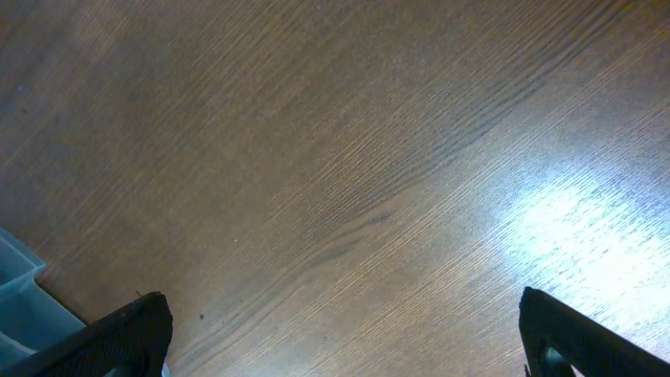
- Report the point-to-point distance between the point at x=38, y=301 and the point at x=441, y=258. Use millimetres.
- Looks like 399 mm.
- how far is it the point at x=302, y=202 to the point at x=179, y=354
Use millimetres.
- About 209 mm, straight-line.
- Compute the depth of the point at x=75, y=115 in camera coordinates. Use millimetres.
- Roughly 308 mm from the viewpoint.
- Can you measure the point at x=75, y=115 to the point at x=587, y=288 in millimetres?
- Around 497 mm, point to point.
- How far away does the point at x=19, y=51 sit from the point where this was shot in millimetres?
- Estimated at 301 mm.
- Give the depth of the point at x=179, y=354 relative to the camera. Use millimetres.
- Maybe 349 mm.
